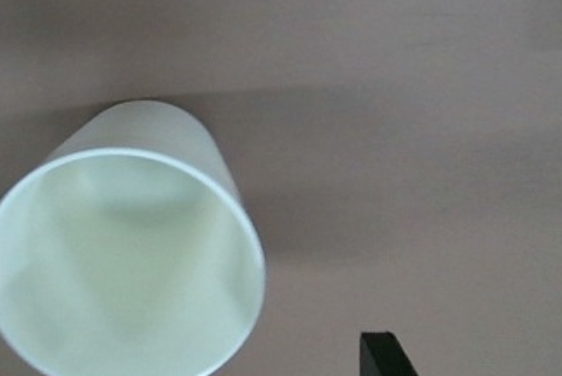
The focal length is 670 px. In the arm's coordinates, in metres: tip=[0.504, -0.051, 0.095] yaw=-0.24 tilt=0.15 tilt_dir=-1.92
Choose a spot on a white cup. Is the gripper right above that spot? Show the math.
White cup: pixel (123, 257)
Going straight down, the gripper lands at: (178, 191)
Offset right in the picture ≈ -0.020 m
Offset up in the picture ≈ -0.016 m
Picture right, in the arm's axes = (cos(yaw), sin(yaw)) = (cos(-0.24), sin(-0.24)) = (0.971, -0.238)
Picture up, in the arm's axes = (-sin(yaw), cos(yaw)) = (0.238, 0.971)
Move = offset right × picture right + offset up × picture up = -0.020 × (0.971, -0.238) + (-0.016) × (0.238, 0.971) = (-0.023, -0.011) m
Target = tip + move = (0.504, -0.051) + (-0.023, -0.011) = (0.481, -0.062) m
Distance to move = √((-0.023)² + (-0.011)²) = 0.025 m
Lined up (within 0.02 m)? 0.025 ≥ 0.02, so no
